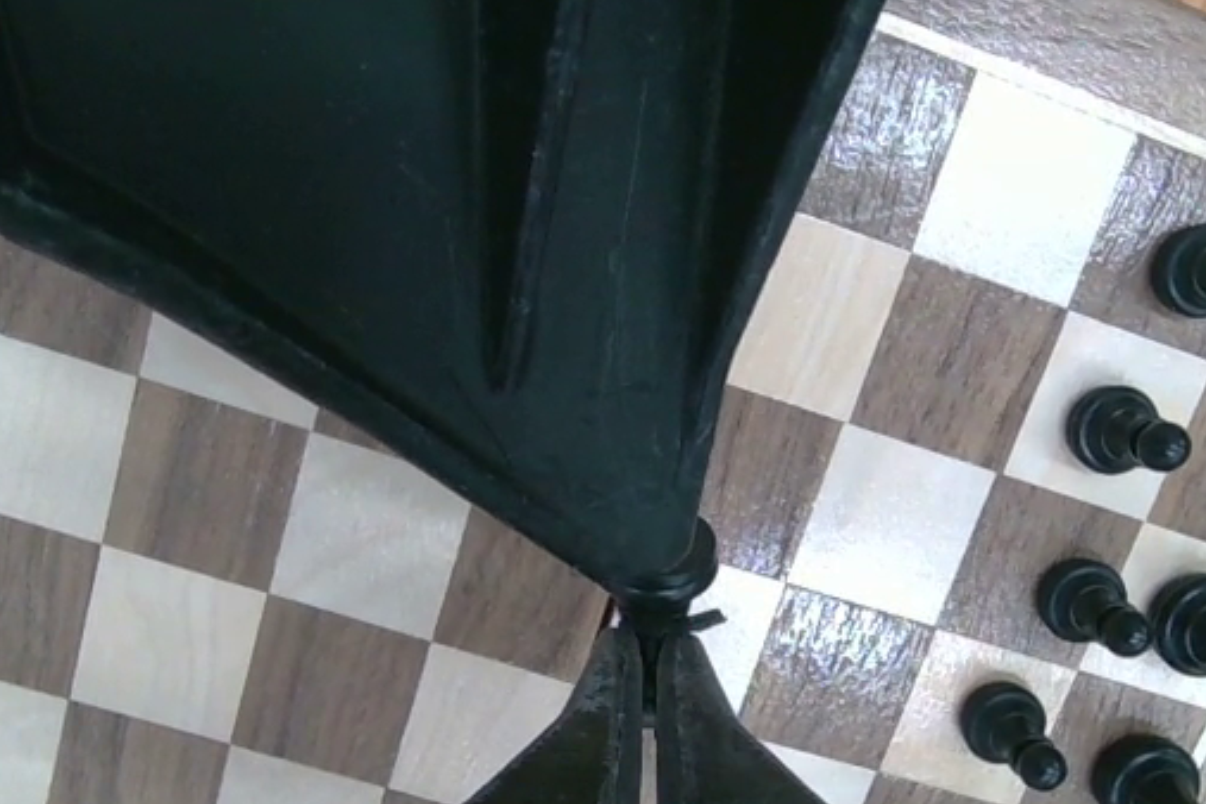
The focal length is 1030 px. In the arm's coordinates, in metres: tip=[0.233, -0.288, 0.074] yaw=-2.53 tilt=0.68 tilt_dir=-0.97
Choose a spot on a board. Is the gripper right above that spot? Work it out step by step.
Board: pixel (224, 645)
Going straight down, the gripper lands at: (655, 579)
Gap right in the picture ≈ -0.077 m
Gap up in the picture ≈ -0.013 m
Picture right, in the arm's axes = (cos(yaw), sin(yaw)) = (cos(-2.53), sin(-2.53)) = (-0.819, -0.574)
Picture up, in the arm's axes = (-sin(yaw), cos(yaw)) = (0.574, -0.819)
Move = gap right × picture right + gap up × picture up = -0.077 × (-0.819, -0.574) + (-0.013) × (0.574, -0.819) = (0.056, 0.055) m
Target = tip + move = (0.233, -0.288) + (0.056, 0.055) = (0.289, -0.233) m
Distance to move = √(0.056² + 0.055²) = 0.078 m
Lined up (within 0.02 m)? 0.078 ≥ 0.02, so no
